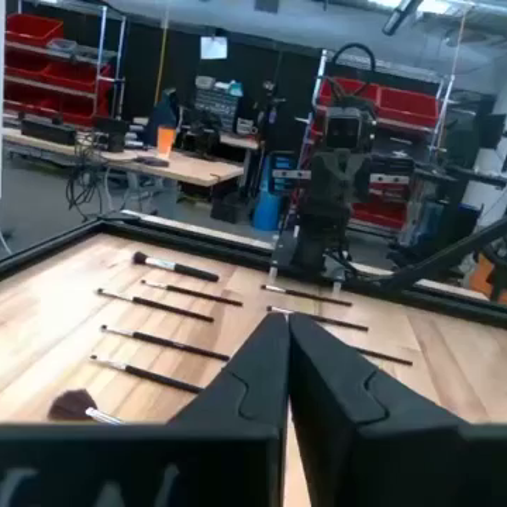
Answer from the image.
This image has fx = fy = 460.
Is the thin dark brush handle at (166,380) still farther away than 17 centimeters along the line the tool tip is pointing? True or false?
True.

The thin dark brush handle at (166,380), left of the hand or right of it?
Left.

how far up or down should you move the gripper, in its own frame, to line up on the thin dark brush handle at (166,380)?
19.2 centimeters down.

